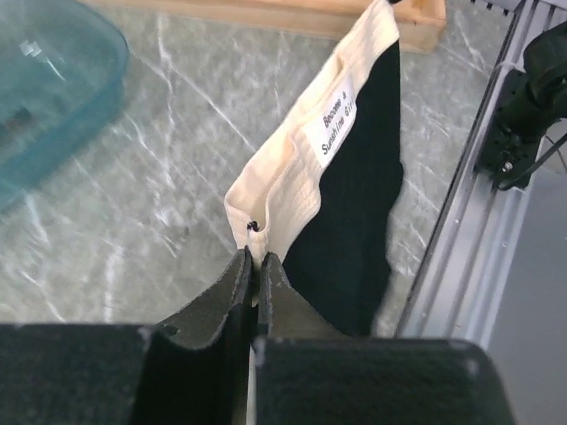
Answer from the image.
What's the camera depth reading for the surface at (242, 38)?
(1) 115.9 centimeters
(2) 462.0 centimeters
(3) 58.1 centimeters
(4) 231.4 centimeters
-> 3
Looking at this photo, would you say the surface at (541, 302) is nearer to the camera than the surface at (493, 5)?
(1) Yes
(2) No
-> 1
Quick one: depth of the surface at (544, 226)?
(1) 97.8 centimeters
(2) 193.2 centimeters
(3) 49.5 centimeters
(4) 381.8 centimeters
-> 3
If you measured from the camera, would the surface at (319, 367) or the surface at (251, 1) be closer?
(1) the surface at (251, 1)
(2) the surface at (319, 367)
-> 2
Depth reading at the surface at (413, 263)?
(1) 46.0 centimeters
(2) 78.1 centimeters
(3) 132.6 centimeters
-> 1
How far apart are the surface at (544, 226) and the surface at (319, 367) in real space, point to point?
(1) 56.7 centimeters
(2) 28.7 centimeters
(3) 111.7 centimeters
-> 1
